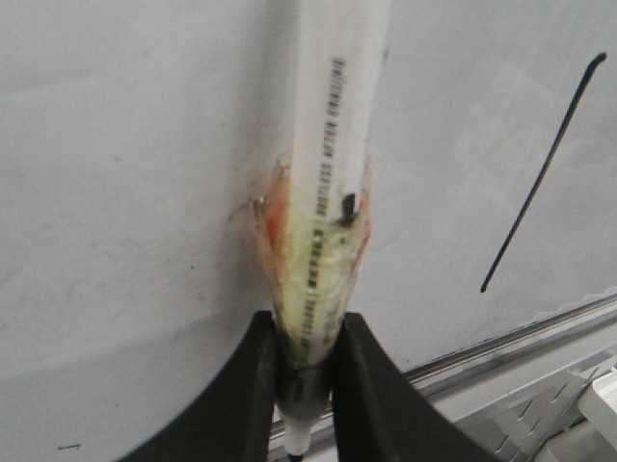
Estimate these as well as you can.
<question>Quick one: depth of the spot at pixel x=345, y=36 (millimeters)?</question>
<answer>79mm or so.</answer>
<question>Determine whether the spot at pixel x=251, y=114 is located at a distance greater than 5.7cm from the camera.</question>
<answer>yep</answer>
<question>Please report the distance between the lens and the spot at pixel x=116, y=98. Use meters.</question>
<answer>Roughly 0.087m from the viewpoint.</answer>
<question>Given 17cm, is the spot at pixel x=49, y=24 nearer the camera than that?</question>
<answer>yep</answer>
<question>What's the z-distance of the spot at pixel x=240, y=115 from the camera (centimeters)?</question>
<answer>Around 10.0cm.</answer>
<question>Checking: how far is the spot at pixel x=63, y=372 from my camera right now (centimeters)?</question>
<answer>Around 11.6cm.</answer>
